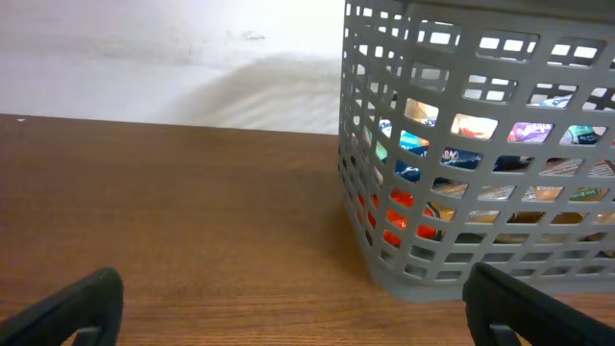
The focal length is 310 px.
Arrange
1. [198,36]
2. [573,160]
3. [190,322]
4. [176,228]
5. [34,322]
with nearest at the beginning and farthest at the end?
[34,322] → [573,160] → [190,322] → [176,228] → [198,36]

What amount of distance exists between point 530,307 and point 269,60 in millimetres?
547

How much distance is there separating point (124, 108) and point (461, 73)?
59.1 centimetres

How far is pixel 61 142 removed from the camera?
498mm

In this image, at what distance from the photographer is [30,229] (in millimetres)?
330

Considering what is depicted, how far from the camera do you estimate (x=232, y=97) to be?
1.904ft

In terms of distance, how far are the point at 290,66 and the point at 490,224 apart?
1.434 feet

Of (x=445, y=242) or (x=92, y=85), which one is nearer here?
(x=445, y=242)

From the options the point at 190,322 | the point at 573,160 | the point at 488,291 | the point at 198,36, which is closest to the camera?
the point at 488,291

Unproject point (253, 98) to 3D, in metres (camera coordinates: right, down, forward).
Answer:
(-0.103, -0.141, 0.585)

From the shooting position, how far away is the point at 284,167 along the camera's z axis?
0.50 meters

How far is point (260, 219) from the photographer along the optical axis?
382 mm

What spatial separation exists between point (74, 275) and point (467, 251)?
346 mm

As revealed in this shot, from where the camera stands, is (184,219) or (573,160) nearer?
(573,160)

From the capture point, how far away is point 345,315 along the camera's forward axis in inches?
10.97

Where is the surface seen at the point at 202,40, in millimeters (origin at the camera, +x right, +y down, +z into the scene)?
(-180, -225, 527)

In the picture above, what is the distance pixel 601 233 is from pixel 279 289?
10.97 inches

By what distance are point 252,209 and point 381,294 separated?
0.614ft

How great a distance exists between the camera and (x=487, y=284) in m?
0.08

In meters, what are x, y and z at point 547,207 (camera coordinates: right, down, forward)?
(0.169, 0.024, 0.218)

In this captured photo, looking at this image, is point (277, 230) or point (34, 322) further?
point (277, 230)

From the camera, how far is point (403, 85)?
0.646 ft

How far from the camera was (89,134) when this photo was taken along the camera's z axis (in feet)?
1.74
